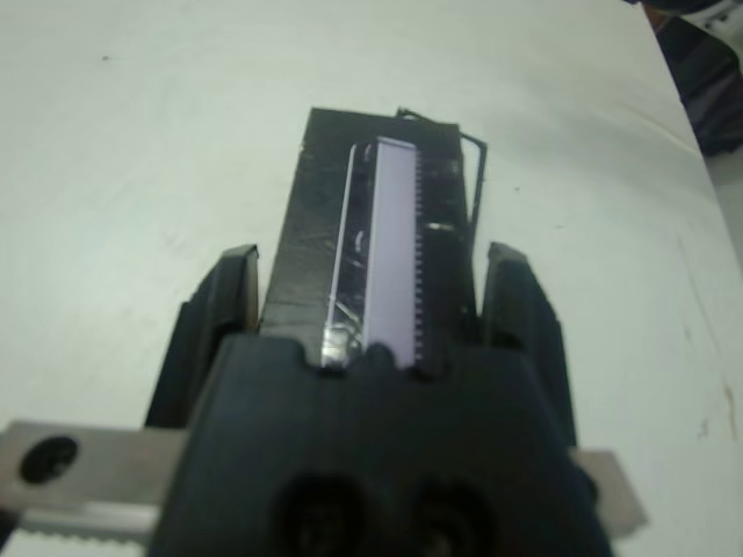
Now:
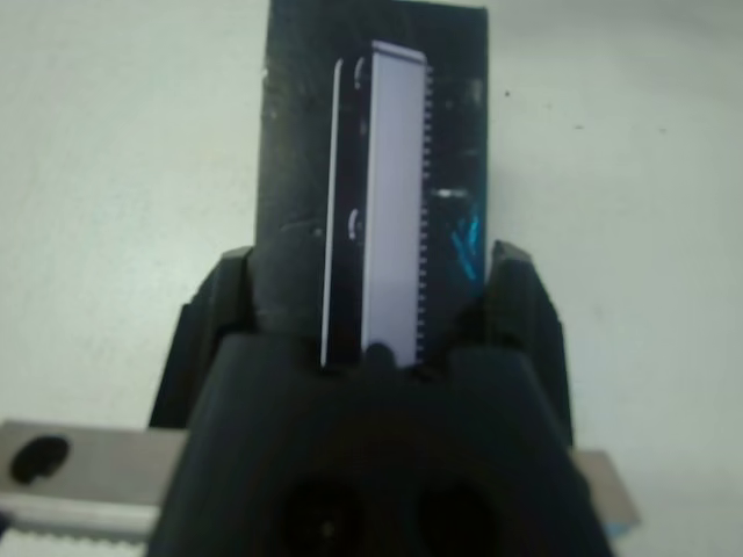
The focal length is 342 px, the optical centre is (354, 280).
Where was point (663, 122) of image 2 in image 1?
[620, 248]
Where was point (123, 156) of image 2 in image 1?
[249, 136]
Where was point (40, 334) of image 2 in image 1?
[146, 226]
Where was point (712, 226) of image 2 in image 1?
[644, 324]
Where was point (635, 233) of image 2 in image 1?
[590, 310]
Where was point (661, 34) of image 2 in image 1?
[630, 195]
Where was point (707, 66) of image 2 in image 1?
[658, 225]
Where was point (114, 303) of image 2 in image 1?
[212, 226]
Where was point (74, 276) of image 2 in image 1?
[188, 198]
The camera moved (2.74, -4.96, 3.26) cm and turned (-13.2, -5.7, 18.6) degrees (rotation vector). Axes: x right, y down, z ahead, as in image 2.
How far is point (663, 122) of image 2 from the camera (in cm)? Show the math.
Match in image 1: (620, 248)
Lens distortion: too large to triangulate
Estimated depth: about 14.3 cm
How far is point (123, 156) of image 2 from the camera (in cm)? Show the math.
Match in image 1: (249, 136)
Lens distortion: small
With the camera's turn undone = (249, 136) rotated by (13.2, 5.7, -18.6) degrees = (218, 82)
Shift in x = 218 - 123 = 95 px
Pixels from centre = 218 - 354 = -136 px
Depth = (focal length * move right - pixels from centre * move ahead) / shift = (342 * 2.74 - (-136) * 3.26) / 95 = (937.08 - (-443.36)) / 95 = 1380.44 / 95 = 14.5 cm
